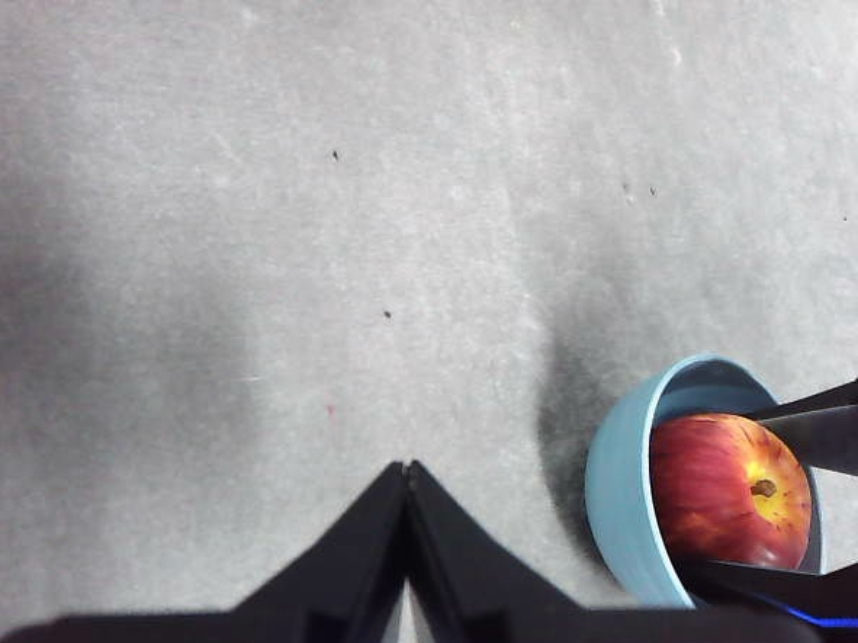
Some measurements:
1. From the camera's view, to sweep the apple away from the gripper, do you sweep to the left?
No.
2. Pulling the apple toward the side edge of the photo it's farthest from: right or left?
Left.
